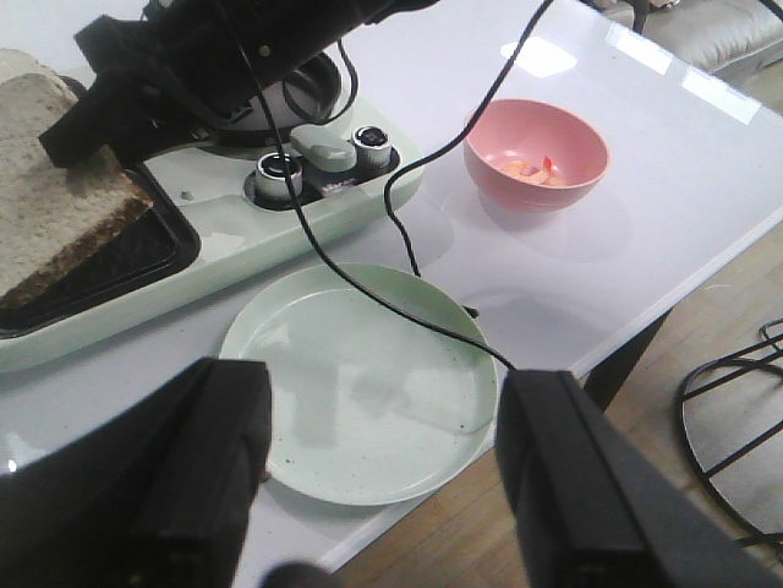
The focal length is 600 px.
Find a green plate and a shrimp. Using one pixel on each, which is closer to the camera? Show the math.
Green plate: at (367, 392), depth: about 40.8 cm
Shrimp: at (532, 169), depth: about 58.8 cm
Compare the depths: 40.8 < 58.8
Answer: green plate
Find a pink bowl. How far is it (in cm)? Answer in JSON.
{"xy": [538, 141], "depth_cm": 60.0}
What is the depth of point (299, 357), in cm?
41.9
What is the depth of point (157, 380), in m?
0.396
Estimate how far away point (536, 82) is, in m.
0.741
